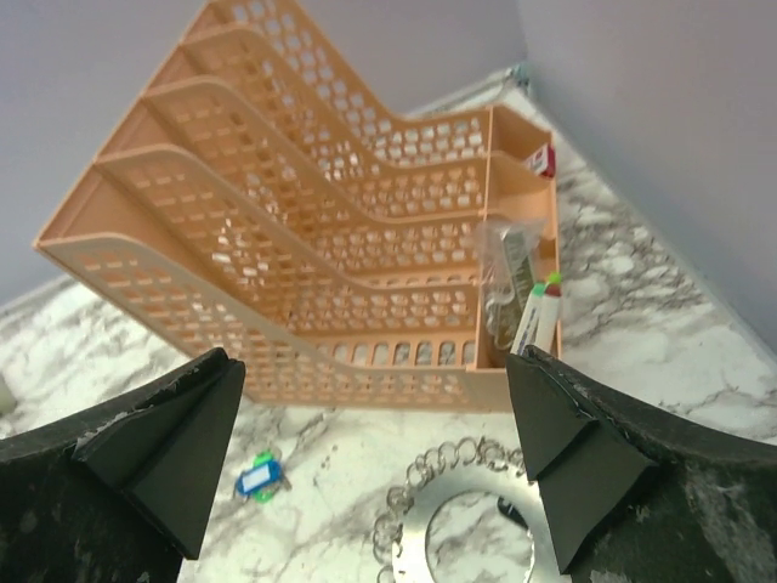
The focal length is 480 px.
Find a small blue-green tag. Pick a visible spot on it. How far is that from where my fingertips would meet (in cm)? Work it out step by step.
Where the fingertips would meet: at (373, 357), depth ≈ 14.9 cm
Small blue-green tag: at (259, 476), depth ≈ 46.0 cm
Ahead = object depth - fingertip depth = 46.0 - 14.9 = 31.1 cm
Right of the fingertips ≈ -12.3 cm
Down from the fingertips ≈ 15.7 cm
Distance = √(ahead² + right² + down²) = √(31.1² + (-12.3)² + 15.7²) = 36.9 cm
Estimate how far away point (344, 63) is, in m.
0.511
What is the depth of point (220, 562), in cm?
43.2
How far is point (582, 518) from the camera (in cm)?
9.6
